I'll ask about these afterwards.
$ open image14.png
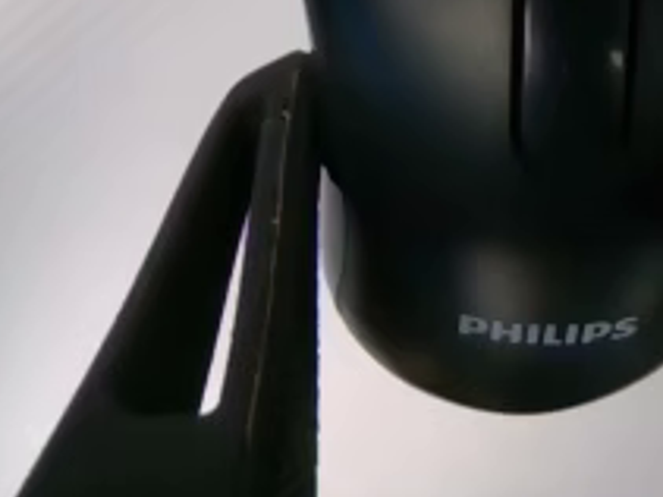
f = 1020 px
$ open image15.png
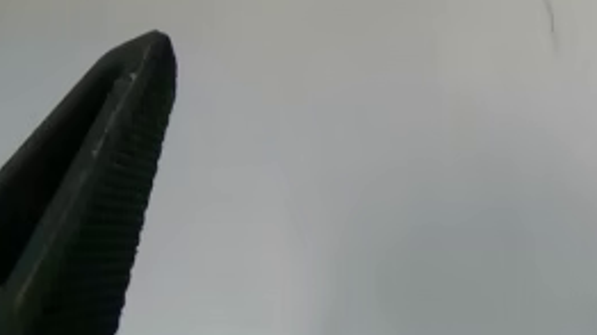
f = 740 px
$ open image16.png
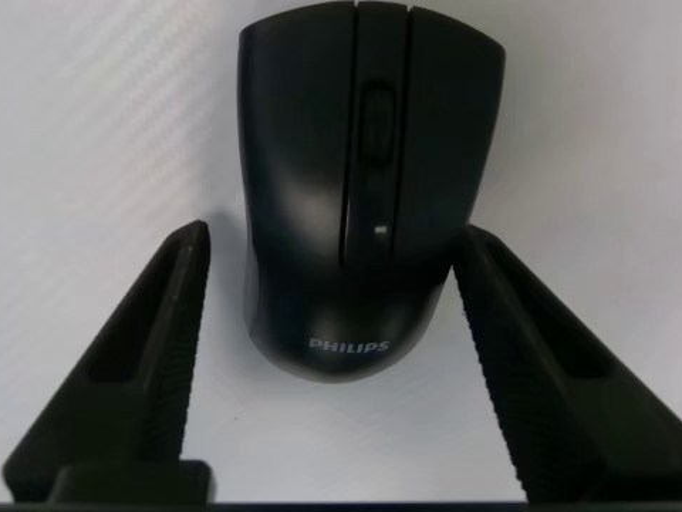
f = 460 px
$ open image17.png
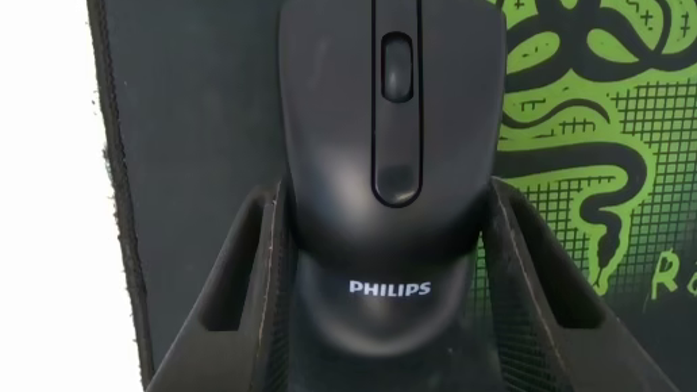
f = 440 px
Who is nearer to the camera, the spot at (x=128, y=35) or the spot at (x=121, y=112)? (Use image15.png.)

the spot at (x=121, y=112)

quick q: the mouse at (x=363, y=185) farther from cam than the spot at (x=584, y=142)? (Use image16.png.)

no

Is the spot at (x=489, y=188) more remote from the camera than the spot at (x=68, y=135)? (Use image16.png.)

yes

